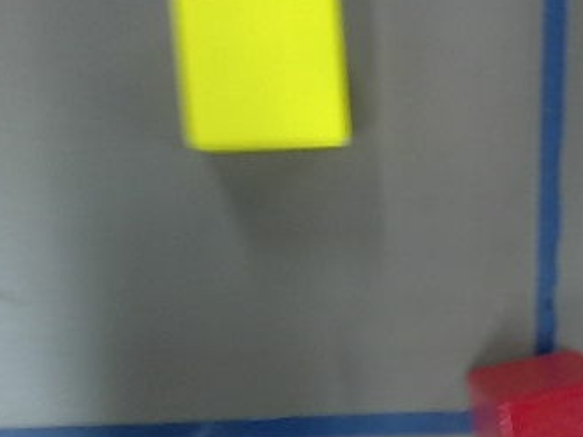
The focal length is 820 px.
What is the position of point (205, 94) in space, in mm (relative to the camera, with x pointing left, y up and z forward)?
(26, 38, 261)

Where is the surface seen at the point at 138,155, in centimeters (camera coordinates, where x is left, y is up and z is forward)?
(5.5, 2.3, 30.9)

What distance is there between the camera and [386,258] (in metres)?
0.316

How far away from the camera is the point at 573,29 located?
31.1 cm

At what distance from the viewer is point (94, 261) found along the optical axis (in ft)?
1.023

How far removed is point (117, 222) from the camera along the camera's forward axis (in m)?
0.311

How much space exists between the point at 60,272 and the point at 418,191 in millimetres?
136

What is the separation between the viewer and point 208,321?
0.315 metres

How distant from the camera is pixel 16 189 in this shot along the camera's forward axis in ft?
1.014

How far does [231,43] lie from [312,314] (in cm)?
11.0

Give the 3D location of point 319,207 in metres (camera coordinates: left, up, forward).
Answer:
(-0.011, 0.004, 0.313)

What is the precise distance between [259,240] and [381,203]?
0.048 metres

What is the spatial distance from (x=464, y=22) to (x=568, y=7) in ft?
0.138

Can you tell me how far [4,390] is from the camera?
0.315 m

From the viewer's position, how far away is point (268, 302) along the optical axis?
0.315 metres

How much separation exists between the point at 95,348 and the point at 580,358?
0.606 ft

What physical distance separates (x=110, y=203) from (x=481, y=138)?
5.58 inches

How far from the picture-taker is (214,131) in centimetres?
26.3
